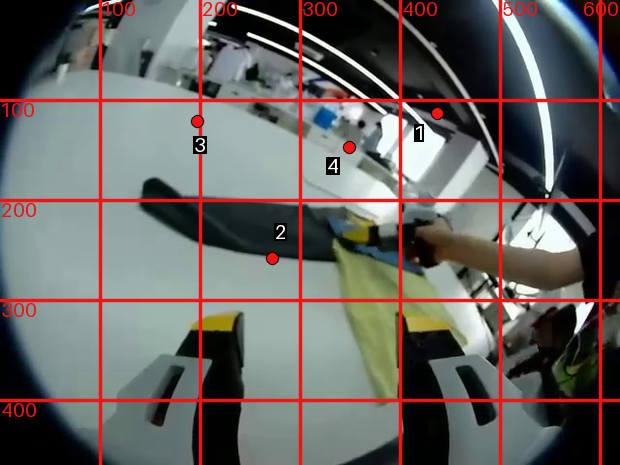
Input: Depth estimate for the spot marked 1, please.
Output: About 379 centimeters.
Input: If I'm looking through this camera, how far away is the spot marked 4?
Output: About 244 centimeters.
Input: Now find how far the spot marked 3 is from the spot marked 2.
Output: About 51 centimeters.
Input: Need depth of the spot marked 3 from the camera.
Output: About 47 centimeters.
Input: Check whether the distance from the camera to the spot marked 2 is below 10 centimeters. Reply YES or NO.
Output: NO.
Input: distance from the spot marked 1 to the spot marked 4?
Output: About 331 centimeters.
